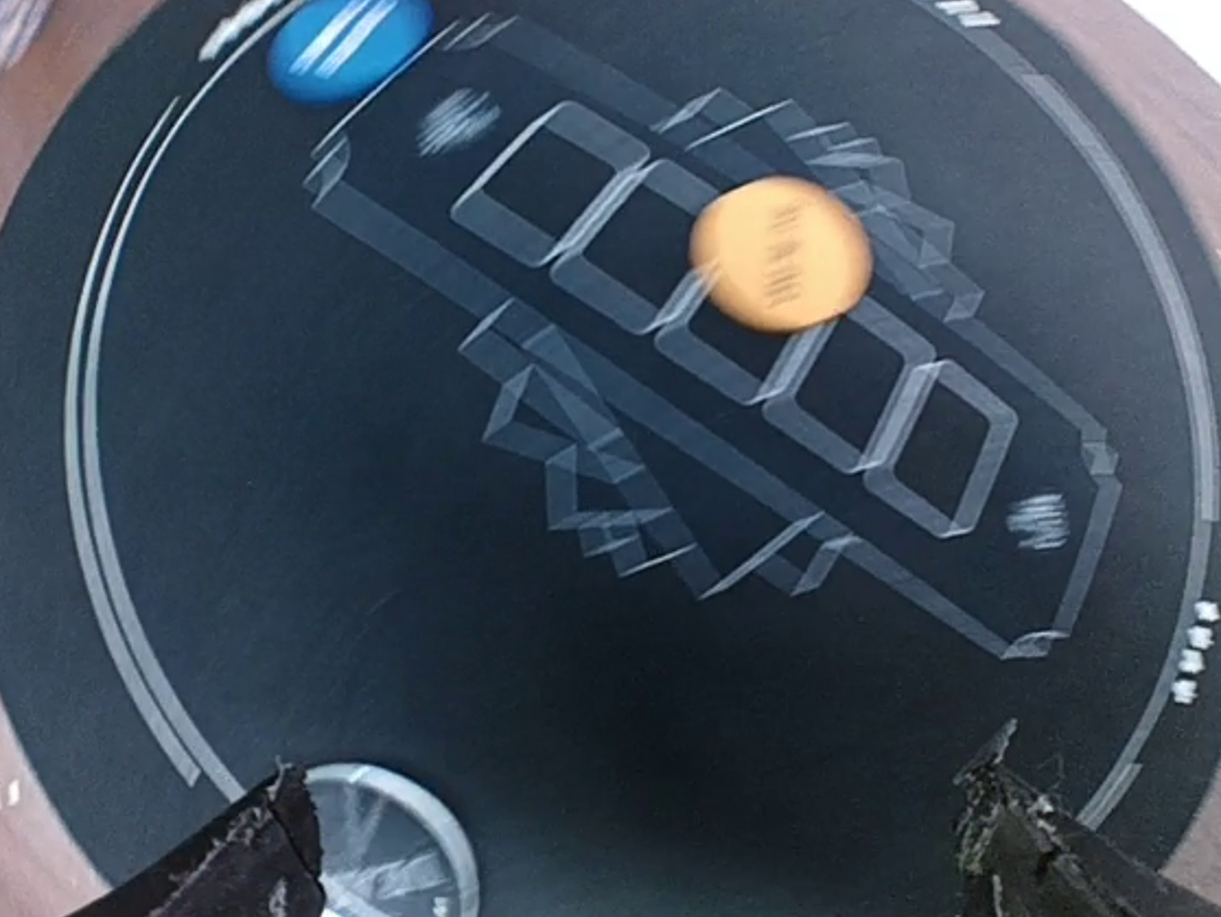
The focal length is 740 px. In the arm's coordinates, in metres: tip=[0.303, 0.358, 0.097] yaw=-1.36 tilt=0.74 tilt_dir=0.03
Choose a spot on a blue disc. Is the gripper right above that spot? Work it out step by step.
Blue disc: pixel (355, 36)
Spot straight below the gripper: (584, 753)
Offset right in the image ≈ -0.079 m
Offset up in the image ≈ 0.213 m
Image right, in the arm's axes = (cos(yaw), sin(yaw)) = (cos(-1.36), sin(-1.36)) = (0.209, -0.978)
Image up, in the arm's axes = (-sin(yaw), cos(yaw)) = (0.978, 0.209)
Move = offset right × image right + offset up × image up = -0.079 × (0.209, -0.978) + 0.213 × (0.978, 0.209) = (0.192, 0.122) m
Goal = tip + move = (0.303, 0.358) + (0.192, 0.122) = (0.495, 0.480) m
Distance to move = √(0.192² + 0.122²) = 0.227 m
Lined up (within 0.02 m)? 0.227 ≥ 0.02, so no
